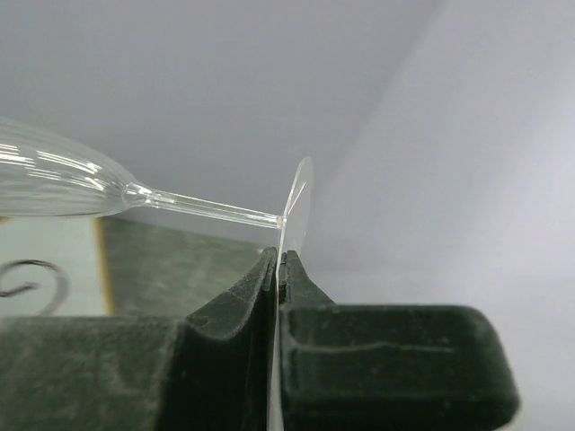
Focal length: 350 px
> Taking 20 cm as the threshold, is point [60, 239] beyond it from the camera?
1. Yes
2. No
1. Yes
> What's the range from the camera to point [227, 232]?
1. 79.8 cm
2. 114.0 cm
1. 79.8 cm
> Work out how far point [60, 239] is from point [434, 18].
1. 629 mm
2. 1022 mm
1. 629 mm
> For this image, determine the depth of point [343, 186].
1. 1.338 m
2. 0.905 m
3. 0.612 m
3. 0.612 m
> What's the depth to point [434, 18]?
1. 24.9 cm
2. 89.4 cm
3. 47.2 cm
3. 47.2 cm
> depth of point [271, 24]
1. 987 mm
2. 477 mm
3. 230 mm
2. 477 mm
